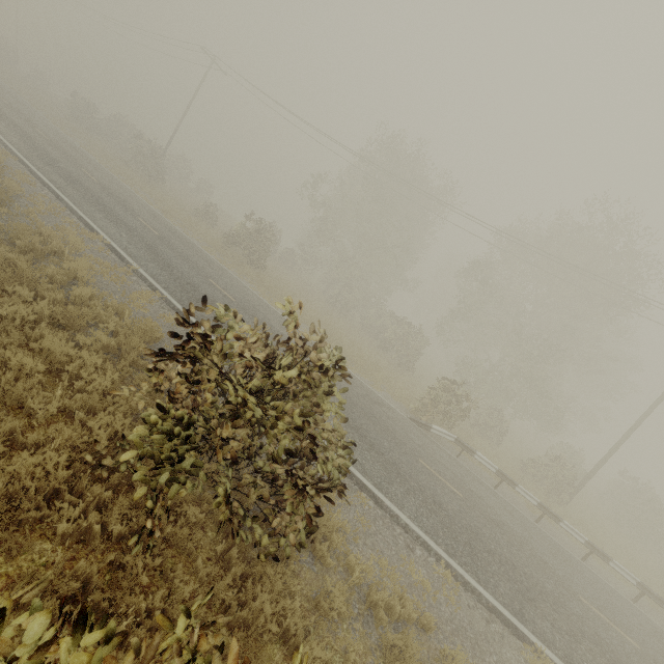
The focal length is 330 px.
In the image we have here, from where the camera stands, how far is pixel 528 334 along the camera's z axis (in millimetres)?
27641

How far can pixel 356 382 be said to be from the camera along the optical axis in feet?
50.3

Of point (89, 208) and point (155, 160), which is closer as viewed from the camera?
point (89, 208)

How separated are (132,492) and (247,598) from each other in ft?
7.63

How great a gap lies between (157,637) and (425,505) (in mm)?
9242

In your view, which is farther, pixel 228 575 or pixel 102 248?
pixel 102 248

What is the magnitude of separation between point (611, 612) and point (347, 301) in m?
23.2

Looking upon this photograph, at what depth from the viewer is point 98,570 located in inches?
158

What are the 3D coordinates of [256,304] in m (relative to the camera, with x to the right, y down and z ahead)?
(-3.73, -1.36, 16.47)

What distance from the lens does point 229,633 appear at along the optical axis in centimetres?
434

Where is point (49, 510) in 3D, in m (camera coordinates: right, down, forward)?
(-3.51, 2.22, 4.12)

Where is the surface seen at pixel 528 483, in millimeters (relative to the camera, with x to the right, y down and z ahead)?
(10243, 7919, 17297)

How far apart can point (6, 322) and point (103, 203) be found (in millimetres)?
12041

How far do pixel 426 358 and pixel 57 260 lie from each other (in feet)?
111

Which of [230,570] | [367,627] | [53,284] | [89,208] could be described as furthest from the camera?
[89,208]

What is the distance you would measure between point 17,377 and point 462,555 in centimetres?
1016

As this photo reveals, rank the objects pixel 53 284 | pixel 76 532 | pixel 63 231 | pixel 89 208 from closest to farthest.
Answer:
pixel 76 532
pixel 53 284
pixel 63 231
pixel 89 208

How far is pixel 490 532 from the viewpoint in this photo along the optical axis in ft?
33.3

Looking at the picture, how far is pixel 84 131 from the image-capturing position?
32188 mm

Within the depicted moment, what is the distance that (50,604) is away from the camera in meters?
3.29

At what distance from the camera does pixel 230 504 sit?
418cm

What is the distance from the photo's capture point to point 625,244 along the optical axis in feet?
70.0

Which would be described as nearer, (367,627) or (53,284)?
(367,627)
